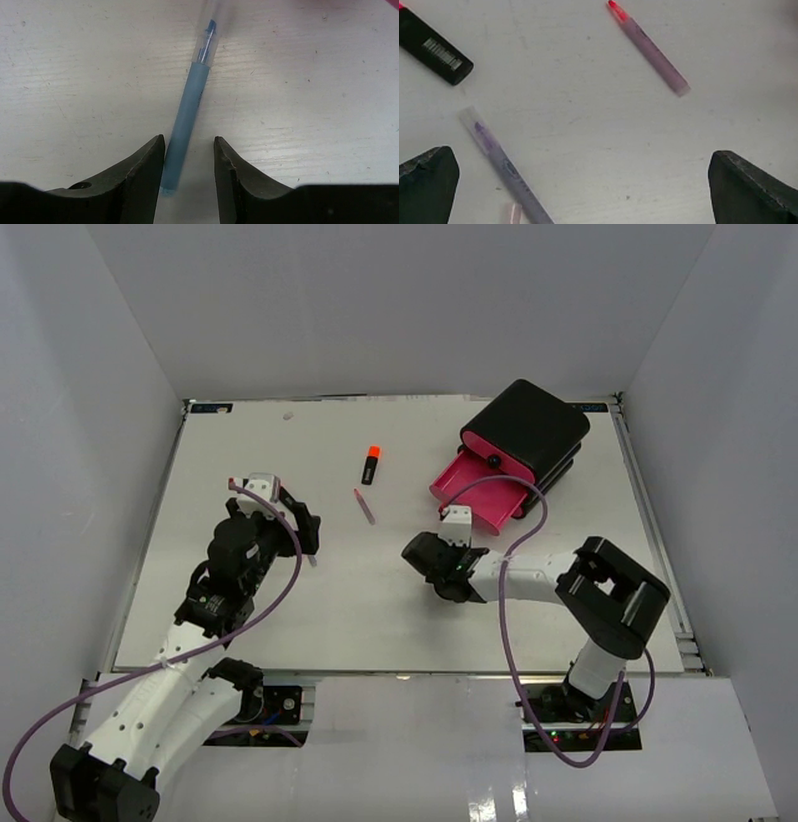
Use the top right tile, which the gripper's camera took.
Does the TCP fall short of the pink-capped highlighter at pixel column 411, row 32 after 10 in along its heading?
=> No.
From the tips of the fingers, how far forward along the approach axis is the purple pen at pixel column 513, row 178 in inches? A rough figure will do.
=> 4
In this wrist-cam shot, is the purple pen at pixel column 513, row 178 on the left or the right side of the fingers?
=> left
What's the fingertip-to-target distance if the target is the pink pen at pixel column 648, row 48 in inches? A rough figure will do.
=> 10
